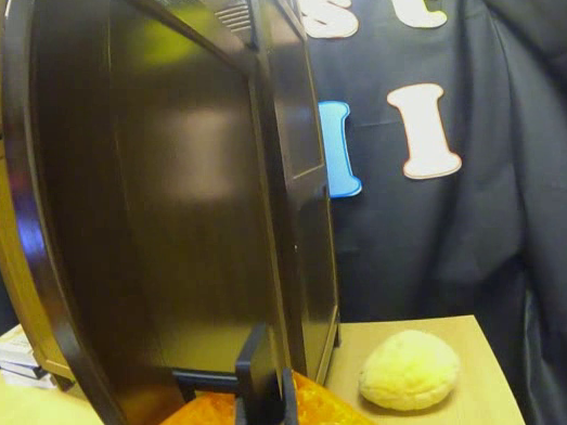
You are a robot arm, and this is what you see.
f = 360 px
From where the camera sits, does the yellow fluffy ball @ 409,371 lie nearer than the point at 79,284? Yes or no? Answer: No.
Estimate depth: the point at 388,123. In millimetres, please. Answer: It's 962 millimetres away.
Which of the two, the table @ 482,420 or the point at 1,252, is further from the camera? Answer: That would be the point at 1,252.
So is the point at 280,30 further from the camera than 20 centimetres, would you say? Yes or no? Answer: Yes.
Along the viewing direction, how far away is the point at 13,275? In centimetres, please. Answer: 50.0 centimetres.
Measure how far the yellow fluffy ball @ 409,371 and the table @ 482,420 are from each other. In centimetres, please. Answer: That's roughly 17.6 centimetres.
